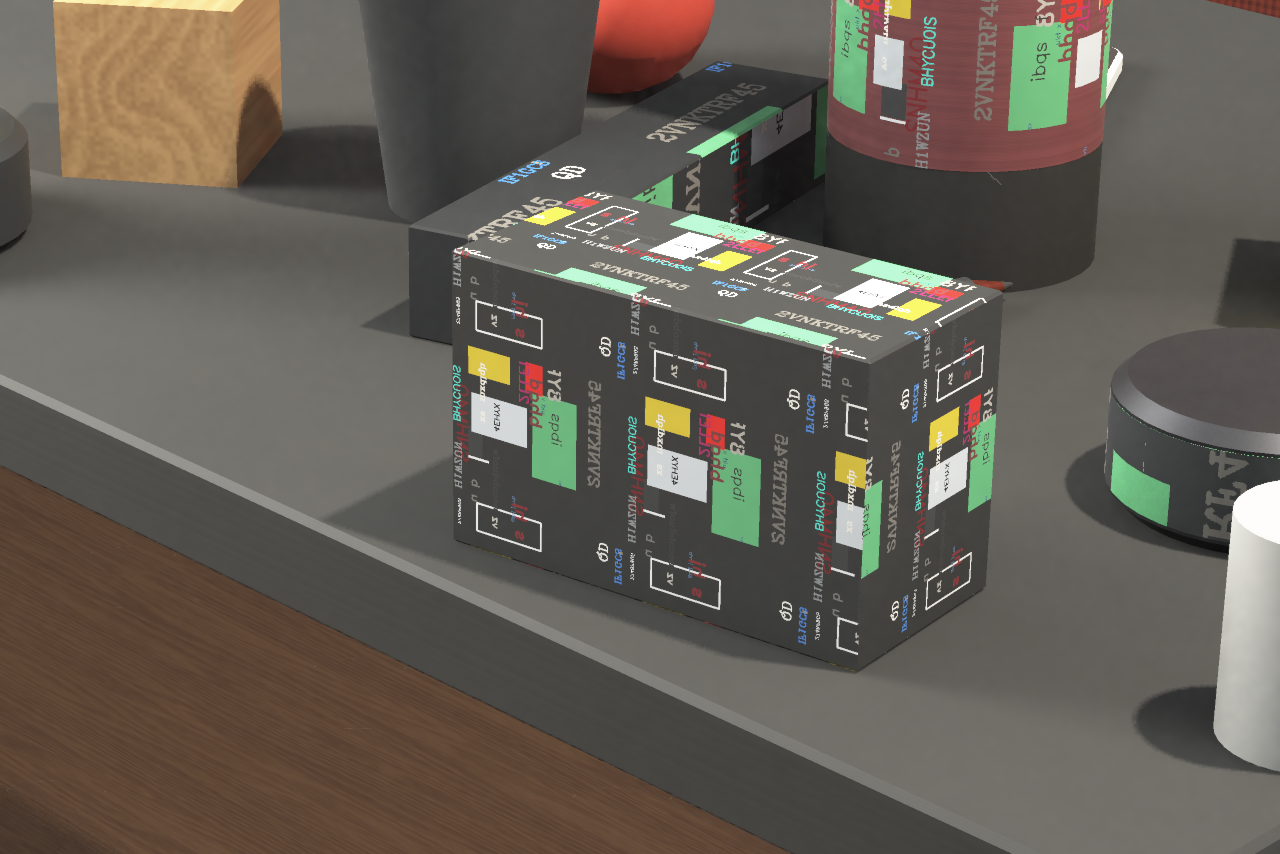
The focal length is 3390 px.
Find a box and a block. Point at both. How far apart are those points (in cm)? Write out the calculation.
Box: pixel (725, 422), depth ≈ 81.3 cm
Block: pixel (167, 89), depth ≈ 113.2 cm
Gap in the image plane ≈ 21.1 cm
Depth gap = 113.2 - 81.3 = 31.9 cm
Total distance = √(gap in the image plane² + depth gap²) = √(21.1² + 31.9²) = 38.2 cm
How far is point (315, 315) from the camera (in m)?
1.031
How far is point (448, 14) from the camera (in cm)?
106.7
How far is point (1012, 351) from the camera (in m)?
1.012
